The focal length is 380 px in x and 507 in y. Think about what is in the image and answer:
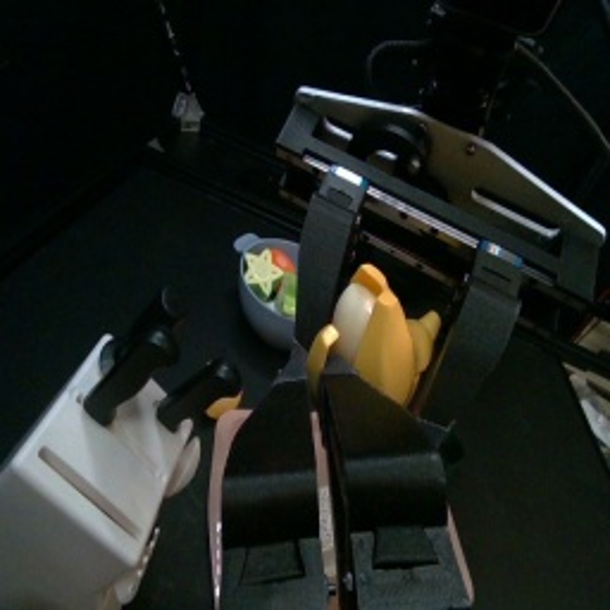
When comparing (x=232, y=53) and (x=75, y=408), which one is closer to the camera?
(x=75, y=408)

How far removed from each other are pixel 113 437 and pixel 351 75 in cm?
64.9

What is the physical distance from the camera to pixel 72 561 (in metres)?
0.174

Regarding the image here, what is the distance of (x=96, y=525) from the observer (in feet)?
0.540

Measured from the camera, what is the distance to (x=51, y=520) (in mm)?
162

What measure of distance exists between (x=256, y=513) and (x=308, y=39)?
0.719m

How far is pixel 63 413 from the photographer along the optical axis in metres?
0.170

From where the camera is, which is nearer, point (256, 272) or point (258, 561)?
point (258, 561)

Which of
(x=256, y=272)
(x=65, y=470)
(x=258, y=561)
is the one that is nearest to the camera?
(x=258, y=561)

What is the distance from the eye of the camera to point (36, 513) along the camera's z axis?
161mm

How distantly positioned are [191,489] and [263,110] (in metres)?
0.597

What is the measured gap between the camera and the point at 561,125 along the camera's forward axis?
65.3 centimetres

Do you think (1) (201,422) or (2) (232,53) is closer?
(1) (201,422)

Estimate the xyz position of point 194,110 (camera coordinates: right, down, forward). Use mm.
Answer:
(-225, -299, 750)

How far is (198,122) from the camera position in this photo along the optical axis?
76.0cm

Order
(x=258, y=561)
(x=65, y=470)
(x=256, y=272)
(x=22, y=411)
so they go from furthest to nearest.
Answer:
(x=256, y=272) > (x=22, y=411) > (x=65, y=470) > (x=258, y=561)

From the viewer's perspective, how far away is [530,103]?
2.123 ft

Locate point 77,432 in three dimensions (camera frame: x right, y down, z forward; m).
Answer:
(-0.106, 0.043, 0.171)

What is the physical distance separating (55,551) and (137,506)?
1.48 inches

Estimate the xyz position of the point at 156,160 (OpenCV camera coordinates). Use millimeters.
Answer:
(-248, -183, 616)

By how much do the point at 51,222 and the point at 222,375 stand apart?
394 mm

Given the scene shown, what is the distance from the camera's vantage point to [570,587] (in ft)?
1.193

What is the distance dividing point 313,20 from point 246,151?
22.3 centimetres
